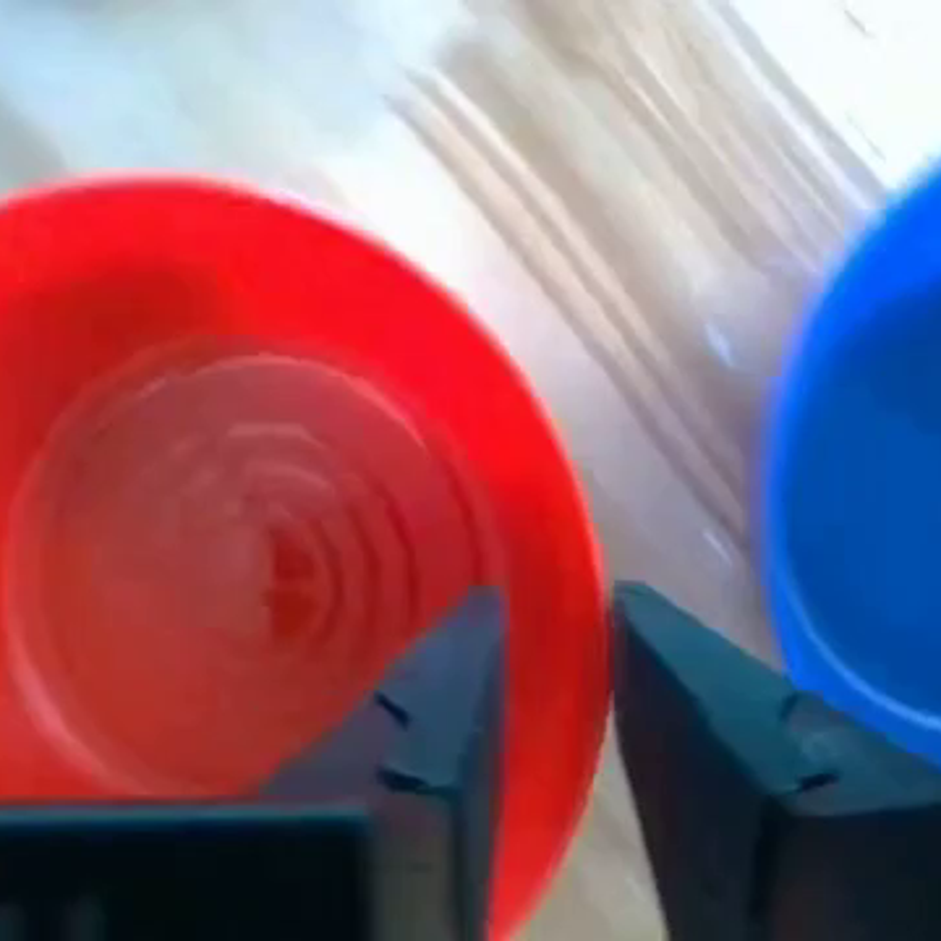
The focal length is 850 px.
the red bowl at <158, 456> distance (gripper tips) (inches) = 3.2
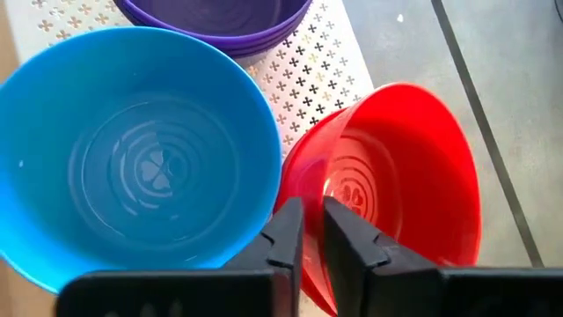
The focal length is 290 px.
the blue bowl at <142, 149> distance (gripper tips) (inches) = 4.6
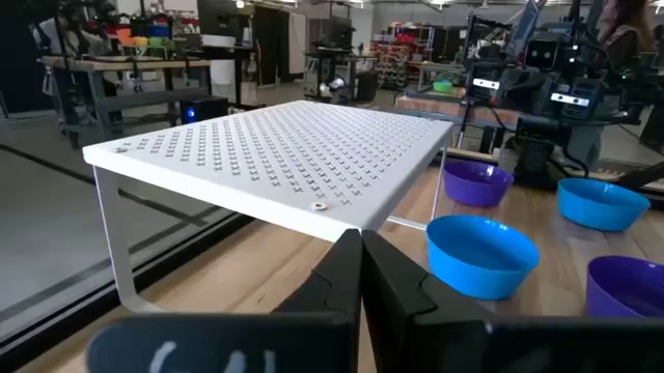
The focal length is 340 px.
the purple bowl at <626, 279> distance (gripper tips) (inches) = 16.0
